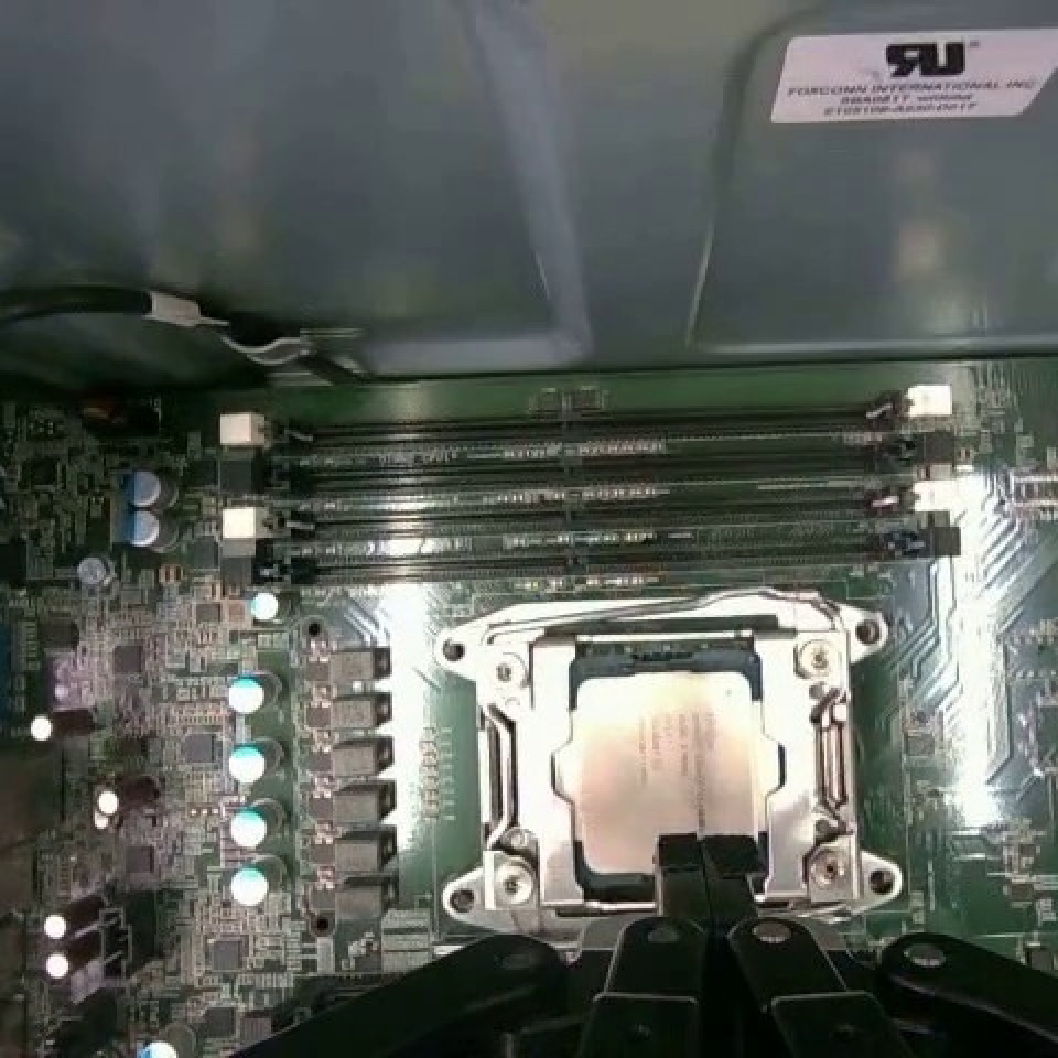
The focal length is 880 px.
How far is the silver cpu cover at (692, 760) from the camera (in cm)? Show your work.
True size ~ 8.1 cm
Opposite edges: (482, 774), (849, 751)
Size in pixels = sqrt((849 - 482)**2 + (774 - 751)**2) = 368 px
Distance from the camera = focal length * true size / size in pixels = 880 * 8.1 / 368 = 19.4 cm
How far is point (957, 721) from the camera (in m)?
0.200
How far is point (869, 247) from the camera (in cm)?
14.4
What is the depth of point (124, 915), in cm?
18.4
